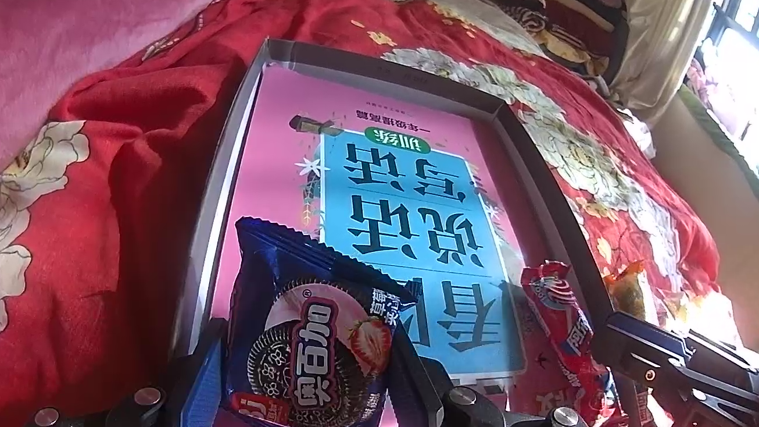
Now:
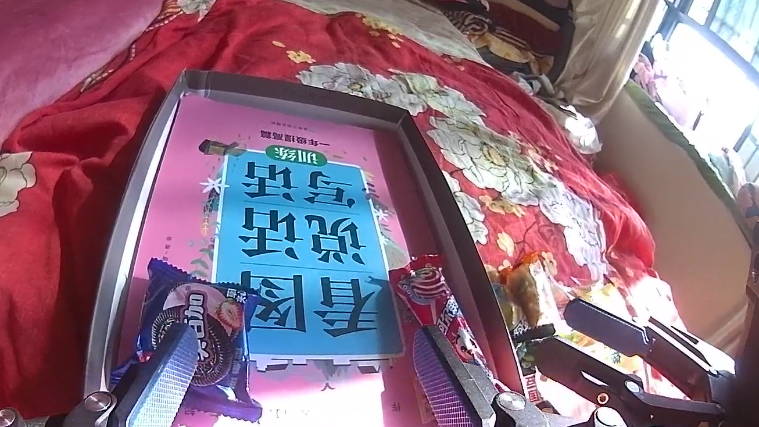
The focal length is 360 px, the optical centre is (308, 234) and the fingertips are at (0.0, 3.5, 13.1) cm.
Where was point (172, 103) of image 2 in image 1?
[255, 72]
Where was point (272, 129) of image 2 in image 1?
[368, 109]
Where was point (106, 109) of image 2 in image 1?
[177, 74]
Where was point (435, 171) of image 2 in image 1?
[541, 167]
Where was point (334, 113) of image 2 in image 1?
[430, 97]
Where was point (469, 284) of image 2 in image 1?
[582, 291]
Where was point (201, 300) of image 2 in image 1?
[328, 315]
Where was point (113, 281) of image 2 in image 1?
[198, 278]
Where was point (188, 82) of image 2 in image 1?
[270, 52]
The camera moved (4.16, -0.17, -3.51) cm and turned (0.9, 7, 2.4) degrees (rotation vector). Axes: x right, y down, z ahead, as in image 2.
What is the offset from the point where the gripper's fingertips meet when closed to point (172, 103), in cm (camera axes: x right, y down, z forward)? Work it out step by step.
In image 1: (255, 72)
Lens distortion: too large to triangulate
Depth ≈ 26.8 cm
Right of the camera ≈ -11.3 cm
Down from the camera ≈ -10.8 cm
From the fingertips = (right, down, depth) - fingertips = (-11.3, -10.8, 26.8) - (0.0, 3.5, 13.1) = (-11.3, -14.3, 13.7) cm
Between the fingers? no
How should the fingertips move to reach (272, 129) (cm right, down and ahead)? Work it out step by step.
In image 1: (368, 109)
Lens distortion: too large to triangulate
Depth ≈ 30.4 cm
Right of the camera ≈ -3.2 cm
Down from the camera ≈ -9.1 cm
From the fingertips = (right, down, depth) - fingertips = (-3.2, -9.1, 30.4) - (0.0, 3.5, 13.1) = (-3.2, -12.6, 17.3) cm
Between the fingers? no
